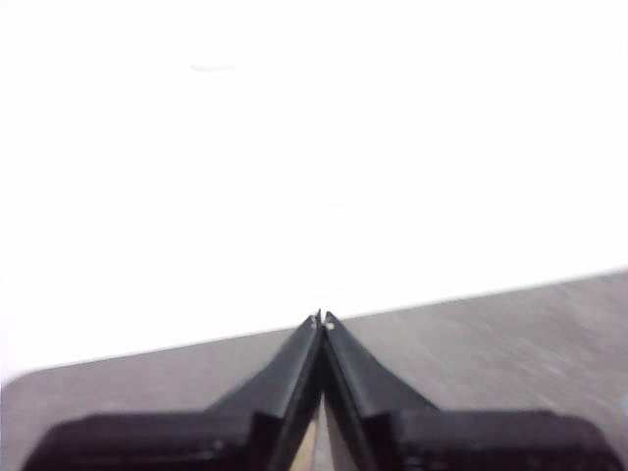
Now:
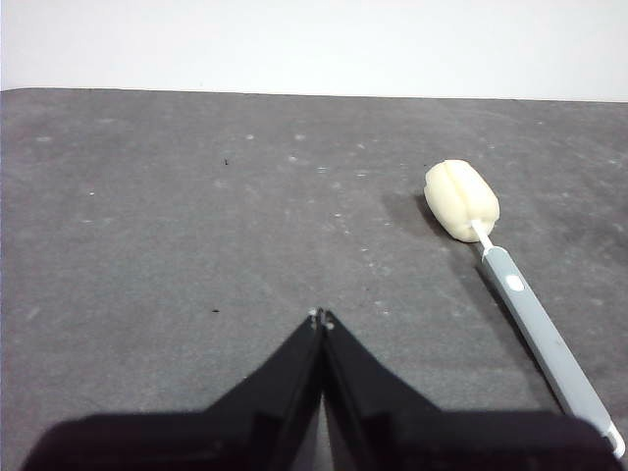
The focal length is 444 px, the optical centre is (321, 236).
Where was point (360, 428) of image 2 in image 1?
on the gripper
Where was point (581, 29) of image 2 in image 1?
[490, 239]
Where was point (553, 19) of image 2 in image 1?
[465, 236]
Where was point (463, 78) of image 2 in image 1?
[404, 290]
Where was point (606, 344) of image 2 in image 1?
out of view
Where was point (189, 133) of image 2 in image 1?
[174, 406]
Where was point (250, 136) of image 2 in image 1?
hidden
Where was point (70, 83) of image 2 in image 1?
[62, 360]
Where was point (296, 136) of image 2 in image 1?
hidden
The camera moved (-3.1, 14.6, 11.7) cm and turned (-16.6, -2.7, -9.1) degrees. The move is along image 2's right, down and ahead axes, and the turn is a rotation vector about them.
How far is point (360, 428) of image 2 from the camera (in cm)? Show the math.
In image 1: it moves with the camera, so can't triangulate
Depth ≈ 7.3 cm
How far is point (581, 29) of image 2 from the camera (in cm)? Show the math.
In image 1: (490, 239)
Lens distortion: small
With the camera's turn undone = (490, 239) rotated by (16.6, 2.7, 9.1) degrees = (528, 137)
Shift in y = 137 − 29 = 108 px
Pixels from centre = 137 − 236 = -99 px
Depth = (focal length × move down − pixels from centre × move ahead) / shift = (444 × 14.6 − (-99) × 11.7) / 108 = (6482.4 − (-1158.3)) / 108 = 7640.7 / 108 = 70.7 cm
